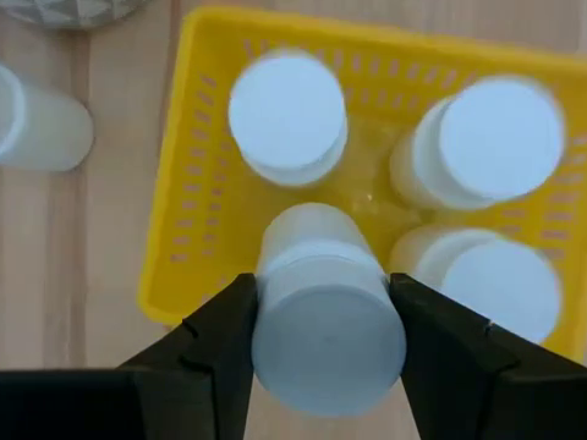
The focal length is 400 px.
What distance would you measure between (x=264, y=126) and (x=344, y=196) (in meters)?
0.080

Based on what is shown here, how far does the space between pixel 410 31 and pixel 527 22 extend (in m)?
0.052

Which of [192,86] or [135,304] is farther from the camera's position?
[135,304]

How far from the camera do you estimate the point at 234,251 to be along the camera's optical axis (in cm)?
19.0

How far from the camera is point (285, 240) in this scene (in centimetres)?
10.8

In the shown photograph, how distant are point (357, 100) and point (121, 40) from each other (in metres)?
0.122

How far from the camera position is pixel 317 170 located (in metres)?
0.128

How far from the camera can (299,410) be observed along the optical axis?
0.084 metres

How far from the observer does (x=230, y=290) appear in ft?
0.302

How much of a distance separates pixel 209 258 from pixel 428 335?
0.117 meters

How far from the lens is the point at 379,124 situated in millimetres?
186

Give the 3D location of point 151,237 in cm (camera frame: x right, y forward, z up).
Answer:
(-5.0, 13.7, -0.6)

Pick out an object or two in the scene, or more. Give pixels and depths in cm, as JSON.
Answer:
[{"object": "pill bottle", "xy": [323, 320], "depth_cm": 8.3}]

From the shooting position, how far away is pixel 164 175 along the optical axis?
137 mm

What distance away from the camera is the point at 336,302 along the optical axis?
0.083 meters

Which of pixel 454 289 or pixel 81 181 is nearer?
pixel 454 289

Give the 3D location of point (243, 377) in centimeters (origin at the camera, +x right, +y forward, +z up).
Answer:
(-1.0, 8.2, -3.3)

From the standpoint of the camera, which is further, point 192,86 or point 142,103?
point 142,103
